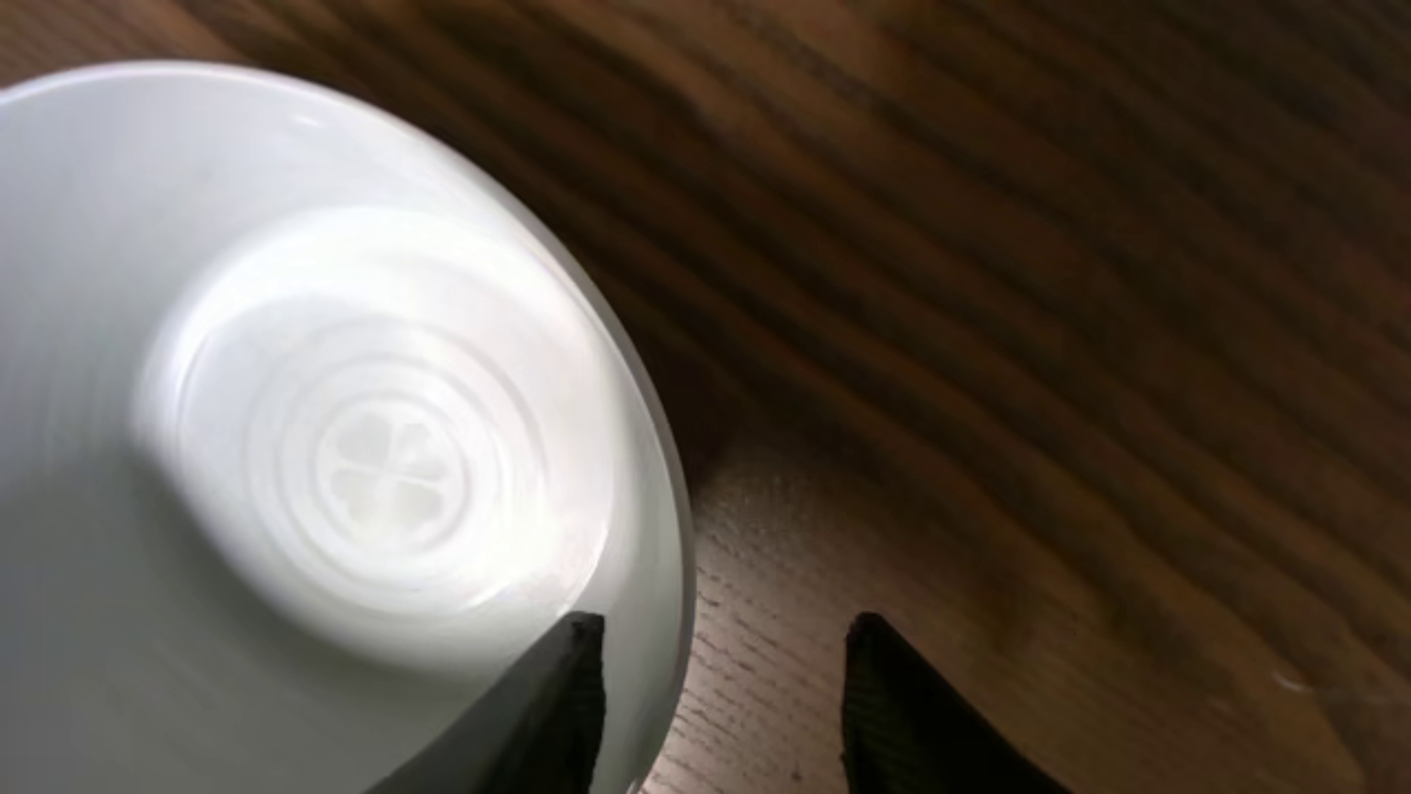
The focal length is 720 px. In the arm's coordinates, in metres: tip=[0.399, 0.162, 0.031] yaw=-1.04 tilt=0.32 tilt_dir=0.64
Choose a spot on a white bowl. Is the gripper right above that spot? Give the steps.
White bowl: pixel (316, 349)
Where the gripper would land: (714, 550)
Offset right in the picture ≈ -0.072 m
Offset up in the picture ≈ 0.036 m
Picture right, in the arm's axes = (cos(yaw), sin(yaw)) = (cos(-1.04), sin(-1.04)) = (0.506, -0.862)
Picture up, in the arm's axes = (-sin(yaw), cos(yaw)) = (0.862, 0.506)
Move = offset right × picture right + offset up × picture up = -0.072 × (0.506, -0.862) + 0.036 × (0.862, 0.506) = (-0.005, 0.080) m
Goal = tip + move = (0.399, 0.162) + (-0.005, 0.080) = (0.394, 0.242) m
Distance to move = √((-0.005)² + 0.080²) = 0.080 m
Lined up (within 0.02 m)? 0.080 ≥ 0.02, so no
